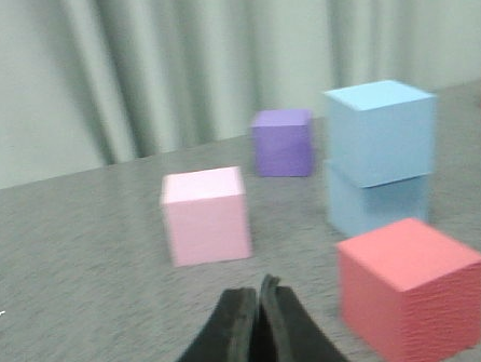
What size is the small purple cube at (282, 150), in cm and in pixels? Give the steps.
Physical size ~ 7.7 cm
Endpoints: (282, 109), (282, 175)
Apparent size = 175 - 109 = 66 px
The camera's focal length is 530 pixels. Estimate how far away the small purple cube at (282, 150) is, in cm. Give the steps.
Depth = focal length * physical size / apparent size = 530 * 7.7 / 66 = 61.8 cm
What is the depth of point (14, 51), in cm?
58.6
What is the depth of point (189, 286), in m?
0.41
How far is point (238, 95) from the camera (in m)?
0.73
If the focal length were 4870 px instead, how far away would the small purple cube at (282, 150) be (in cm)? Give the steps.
Depth = focal length * physical size / apparent size = 4870 * 7.7 / 66 = 568.2 cm
